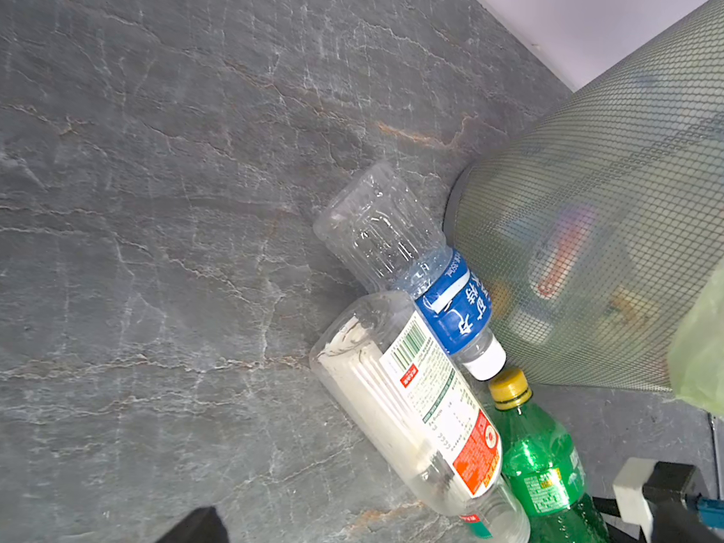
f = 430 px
Query: Looking at this photo's reflection in a mirror, which side of the picture is the green bottle seen at (543,471) on, right or left?
Result: left
Query: If a robot used the blue-labelled bottle seen at (377,229)'s position as its estimate of where the green bottle seen at (543,471) is, which way would that estimate be off in the image, right or left?
Result: left
Query: Which of the green bottle seen at (543,471) or the blue-labelled bottle seen at (377,229) would a wiper moving upward from the image's bottom border reach sooner?
Result: the green bottle
